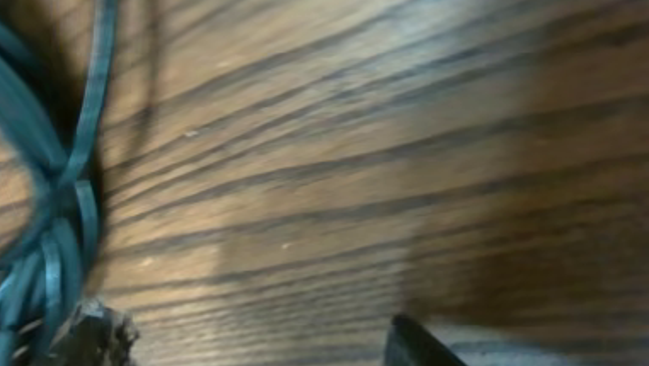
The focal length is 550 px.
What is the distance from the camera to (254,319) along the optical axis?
127 mm

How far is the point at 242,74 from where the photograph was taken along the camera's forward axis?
0.108 m

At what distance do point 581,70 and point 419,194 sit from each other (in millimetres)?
33

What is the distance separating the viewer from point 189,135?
0.118 m

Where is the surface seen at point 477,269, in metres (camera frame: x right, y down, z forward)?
(0.026, 0.015, 0.101)

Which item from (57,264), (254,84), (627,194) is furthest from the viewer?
(57,264)

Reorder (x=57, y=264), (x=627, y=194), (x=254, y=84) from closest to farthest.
(x=627, y=194)
(x=254, y=84)
(x=57, y=264)

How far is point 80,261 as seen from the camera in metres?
0.137

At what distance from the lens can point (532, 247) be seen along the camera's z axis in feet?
0.315

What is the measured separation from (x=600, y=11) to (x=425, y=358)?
0.180ft

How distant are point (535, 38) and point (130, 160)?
9.0 cm

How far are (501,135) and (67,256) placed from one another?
0.346 feet

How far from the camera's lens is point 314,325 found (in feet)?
0.394

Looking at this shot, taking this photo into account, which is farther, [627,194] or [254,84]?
[254,84]

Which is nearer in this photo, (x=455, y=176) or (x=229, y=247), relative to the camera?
(x=455, y=176)

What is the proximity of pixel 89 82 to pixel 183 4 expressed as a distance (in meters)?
0.033

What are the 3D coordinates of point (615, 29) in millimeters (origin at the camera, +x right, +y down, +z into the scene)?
(41, -22, 81)

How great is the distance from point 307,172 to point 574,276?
0.160ft

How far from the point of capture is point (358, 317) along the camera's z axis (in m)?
0.115

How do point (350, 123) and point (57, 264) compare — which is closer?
point (350, 123)

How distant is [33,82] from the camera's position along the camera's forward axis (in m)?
0.125

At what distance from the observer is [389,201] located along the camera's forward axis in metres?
0.104

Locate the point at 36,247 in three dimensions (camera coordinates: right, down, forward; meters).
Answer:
(-0.073, 0.017, 0.135)
